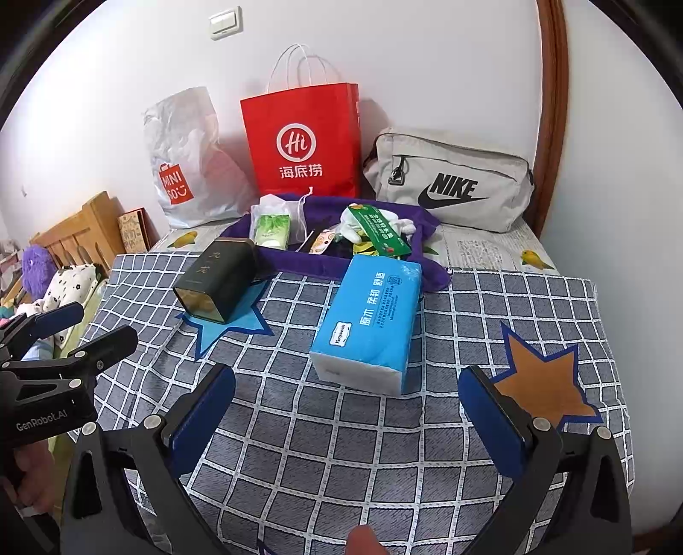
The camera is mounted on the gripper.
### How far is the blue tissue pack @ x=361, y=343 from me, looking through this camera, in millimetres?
233 millimetres.

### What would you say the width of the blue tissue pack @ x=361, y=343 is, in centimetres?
8.7 centimetres.

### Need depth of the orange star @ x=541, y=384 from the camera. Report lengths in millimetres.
230 millimetres.

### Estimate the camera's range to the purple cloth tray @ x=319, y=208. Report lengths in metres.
0.532 metres.

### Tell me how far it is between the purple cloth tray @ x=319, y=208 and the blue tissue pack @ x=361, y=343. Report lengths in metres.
0.378 metres.

